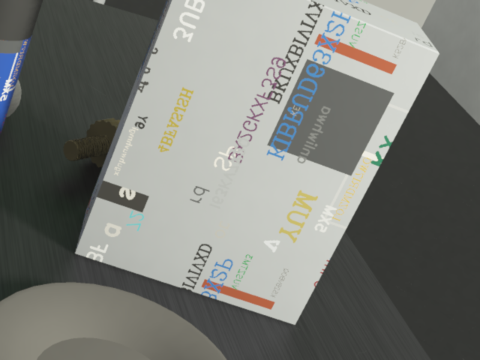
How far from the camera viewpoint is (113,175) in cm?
54.1

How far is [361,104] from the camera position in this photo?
1.724 feet

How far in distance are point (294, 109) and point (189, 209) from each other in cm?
9.3

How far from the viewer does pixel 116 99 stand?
0.812 m

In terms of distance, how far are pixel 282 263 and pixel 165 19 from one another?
0.179m

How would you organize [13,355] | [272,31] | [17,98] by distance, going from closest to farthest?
[13,355]
[272,31]
[17,98]

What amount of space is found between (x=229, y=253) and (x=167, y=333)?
0.263 ft

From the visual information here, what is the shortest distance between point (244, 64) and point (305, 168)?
78mm

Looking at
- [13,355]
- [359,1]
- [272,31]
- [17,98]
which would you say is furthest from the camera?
[17,98]

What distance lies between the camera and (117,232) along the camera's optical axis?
0.560 meters

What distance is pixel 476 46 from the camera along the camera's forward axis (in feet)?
16.682

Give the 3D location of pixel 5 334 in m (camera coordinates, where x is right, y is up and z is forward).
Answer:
(-0.121, -0.080, 0.454)

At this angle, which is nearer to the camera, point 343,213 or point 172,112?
point 172,112

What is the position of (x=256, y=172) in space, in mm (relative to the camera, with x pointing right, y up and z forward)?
(10, 4, 544)

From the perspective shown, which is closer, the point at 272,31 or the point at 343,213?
the point at 272,31

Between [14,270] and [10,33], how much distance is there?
14.1 centimetres

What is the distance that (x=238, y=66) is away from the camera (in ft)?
1.681

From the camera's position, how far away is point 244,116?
52.7 cm

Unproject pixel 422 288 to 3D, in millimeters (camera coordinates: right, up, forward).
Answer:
(587, -349, 2818)

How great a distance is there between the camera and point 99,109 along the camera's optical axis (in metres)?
0.776

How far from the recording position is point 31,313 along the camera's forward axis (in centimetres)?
47.7

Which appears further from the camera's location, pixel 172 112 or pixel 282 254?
pixel 282 254

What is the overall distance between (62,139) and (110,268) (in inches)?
6.59
